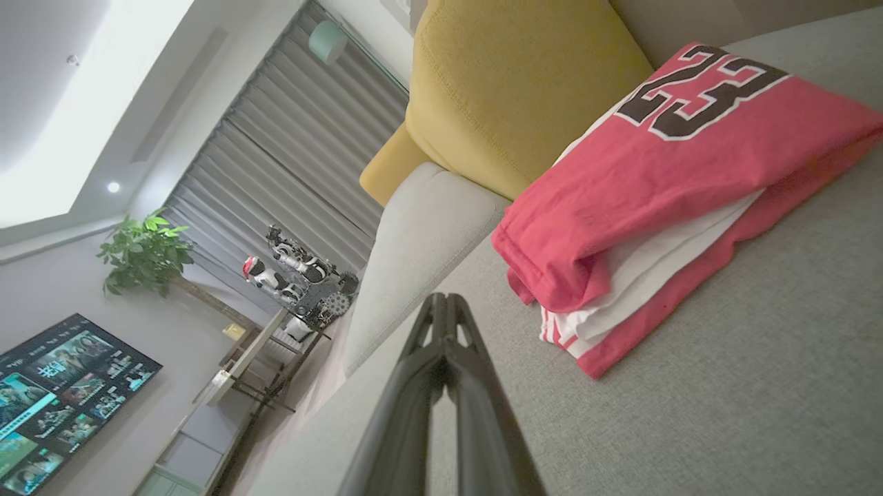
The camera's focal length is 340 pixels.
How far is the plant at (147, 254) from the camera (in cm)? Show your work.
Actual span ≈ 76.0 cm
Opposite edges: (112, 293), (174, 226)
Span in pixels = √((174 - 112)² + (293 - 226)²) = 91 px
Depth = focal length × actual span / span in pixels = 340 × 76.0 / 91 = 284.0 cm
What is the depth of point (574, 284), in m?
0.217
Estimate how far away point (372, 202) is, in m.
3.766
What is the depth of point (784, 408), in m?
0.137
